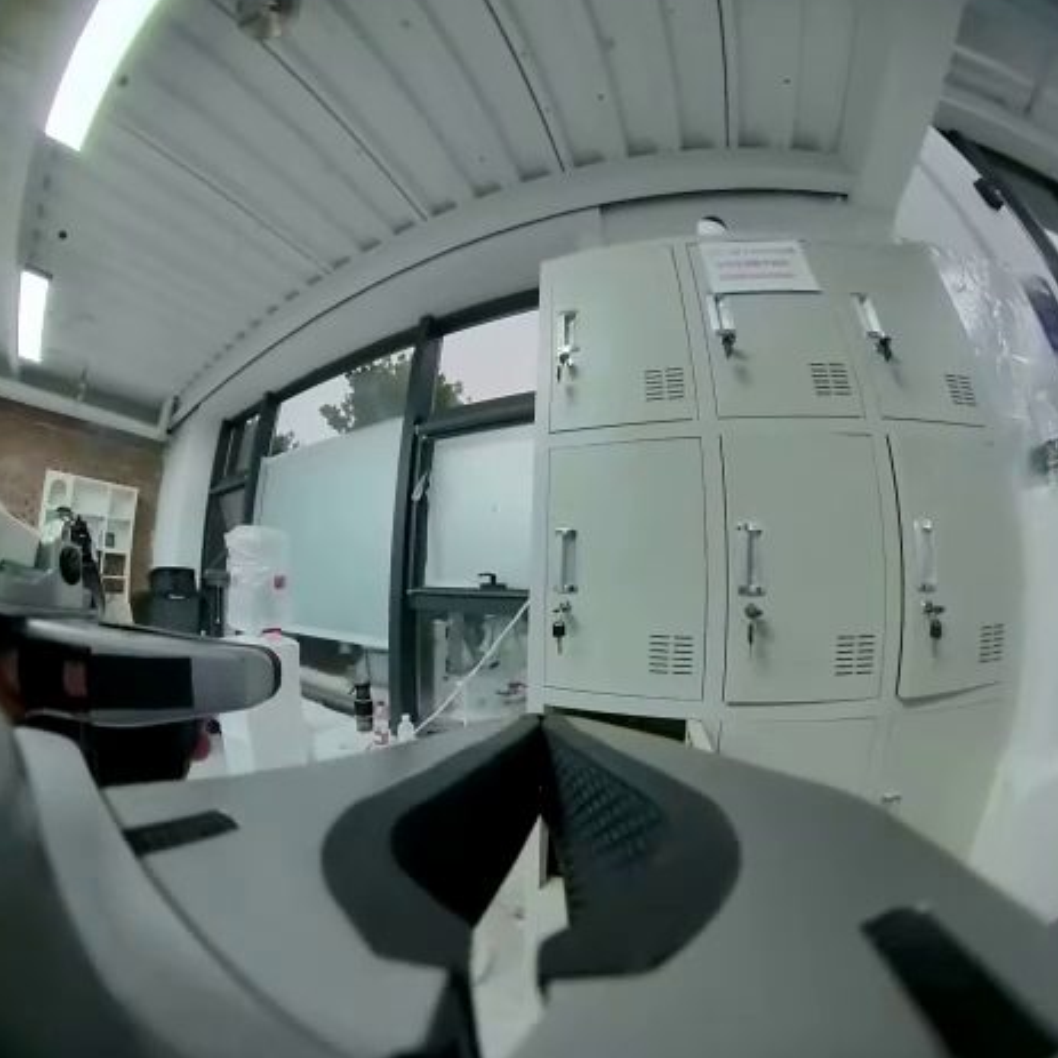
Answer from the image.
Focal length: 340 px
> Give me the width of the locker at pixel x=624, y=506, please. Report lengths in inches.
9.9 inches
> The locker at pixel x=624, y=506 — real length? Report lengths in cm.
41.2 centimetres
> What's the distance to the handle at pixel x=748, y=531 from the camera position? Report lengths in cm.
48.4 centimetres
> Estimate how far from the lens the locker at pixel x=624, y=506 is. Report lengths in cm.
55.6 centimetres
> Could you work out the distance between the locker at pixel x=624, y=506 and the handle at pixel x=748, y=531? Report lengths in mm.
198 millimetres
